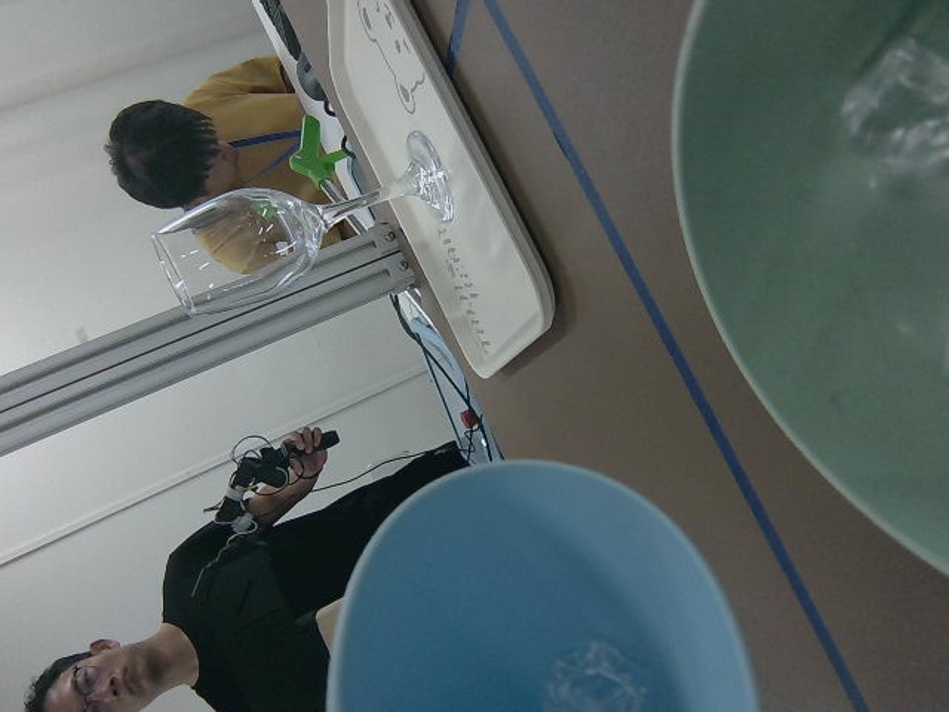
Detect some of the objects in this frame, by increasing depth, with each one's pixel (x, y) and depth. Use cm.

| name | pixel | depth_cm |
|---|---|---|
| green bowl | [700, 79] | 14.9 |
| clear wine glass | [240, 246] | 46.3 |
| white tray | [484, 269] | 48.9 |

